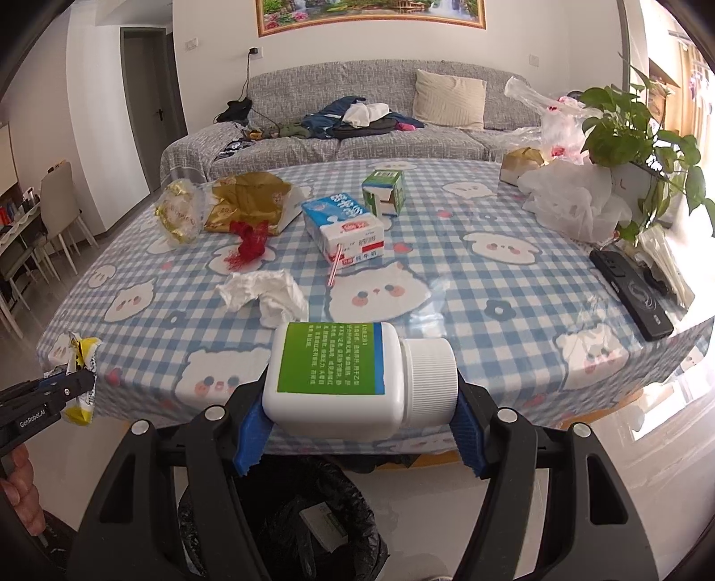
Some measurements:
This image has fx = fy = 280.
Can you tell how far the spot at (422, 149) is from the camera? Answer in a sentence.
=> In this image, the depth of the spot at (422, 149) is roughly 104.0 centimeters.
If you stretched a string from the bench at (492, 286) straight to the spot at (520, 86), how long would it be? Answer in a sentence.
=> The bench at (492, 286) and the spot at (520, 86) are 38.0 centimeters apart.
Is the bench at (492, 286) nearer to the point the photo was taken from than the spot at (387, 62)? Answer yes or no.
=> yes
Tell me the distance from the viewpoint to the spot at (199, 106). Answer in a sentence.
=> In camera coordinates, the spot at (199, 106) has a depth of 145.5 centimeters.
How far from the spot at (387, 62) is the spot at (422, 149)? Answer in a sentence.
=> The 3D distance between the spot at (422, 149) and the spot at (387, 62) comes to 86.8 centimeters.
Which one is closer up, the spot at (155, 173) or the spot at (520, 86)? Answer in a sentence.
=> When the spot at (155, 173) and the spot at (520, 86) are compared by distance to the camera, the closer is the spot at (520, 86).
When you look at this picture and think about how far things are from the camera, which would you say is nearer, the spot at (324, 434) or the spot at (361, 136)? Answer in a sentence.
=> From the camera's viewpoint, the closer of the spot at (324, 434) and the spot at (361, 136) is the spot at (324, 434).
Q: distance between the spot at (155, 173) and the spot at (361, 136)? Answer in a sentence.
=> Measured in 3D, the distance from the spot at (155, 173) to the spot at (361, 136) is 298.2 centimeters.
